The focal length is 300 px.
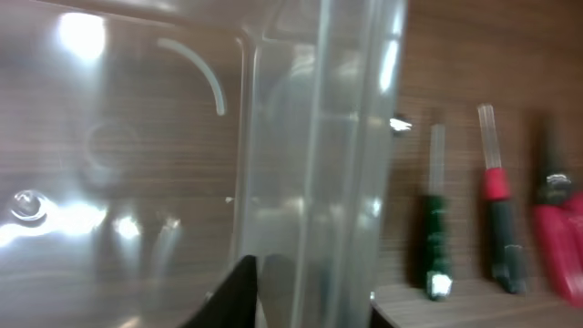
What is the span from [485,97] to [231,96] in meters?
0.198

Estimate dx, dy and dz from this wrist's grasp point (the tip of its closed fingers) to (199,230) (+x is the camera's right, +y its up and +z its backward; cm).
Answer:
(-5.2, -0.4, -7.2)

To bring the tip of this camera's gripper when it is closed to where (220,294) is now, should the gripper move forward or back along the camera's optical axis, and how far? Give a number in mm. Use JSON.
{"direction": "back", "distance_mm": 27}

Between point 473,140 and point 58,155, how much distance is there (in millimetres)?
271

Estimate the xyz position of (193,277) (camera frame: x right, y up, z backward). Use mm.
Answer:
(-56, -64, -167)

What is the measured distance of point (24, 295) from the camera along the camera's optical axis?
0.143m

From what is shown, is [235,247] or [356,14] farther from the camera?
[356,14]

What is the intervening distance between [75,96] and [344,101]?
0.499 ft

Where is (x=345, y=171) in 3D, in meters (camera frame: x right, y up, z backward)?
(0.034, -0.005, -0.193)

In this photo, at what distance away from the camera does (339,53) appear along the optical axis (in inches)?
7.62

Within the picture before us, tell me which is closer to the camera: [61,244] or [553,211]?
[61,244]

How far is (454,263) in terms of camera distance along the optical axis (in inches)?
8.80

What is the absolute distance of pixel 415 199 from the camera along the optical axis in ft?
0.697

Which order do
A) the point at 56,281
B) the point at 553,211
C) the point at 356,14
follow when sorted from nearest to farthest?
the point at 56,281
the point at 356,14
the point at 553,211

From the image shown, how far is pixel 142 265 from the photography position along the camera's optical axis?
0.521ft

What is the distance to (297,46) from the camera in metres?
0.185

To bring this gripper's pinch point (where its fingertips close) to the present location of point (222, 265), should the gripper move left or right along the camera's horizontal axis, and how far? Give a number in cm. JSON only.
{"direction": "left", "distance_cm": 4.0}

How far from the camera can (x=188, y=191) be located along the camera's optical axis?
16.6cm

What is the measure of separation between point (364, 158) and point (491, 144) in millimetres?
117

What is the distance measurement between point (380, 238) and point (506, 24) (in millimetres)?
205

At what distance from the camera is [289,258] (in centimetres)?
18.4

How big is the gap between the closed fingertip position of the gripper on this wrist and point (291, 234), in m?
0.089

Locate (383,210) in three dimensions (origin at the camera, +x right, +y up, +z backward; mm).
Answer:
(63, -32, -205)

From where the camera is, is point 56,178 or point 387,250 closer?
point 56,178

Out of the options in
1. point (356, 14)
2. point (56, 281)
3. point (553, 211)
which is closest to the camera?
point (56, 281)

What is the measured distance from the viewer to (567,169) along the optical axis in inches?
10.33

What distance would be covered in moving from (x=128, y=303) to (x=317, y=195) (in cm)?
12.1
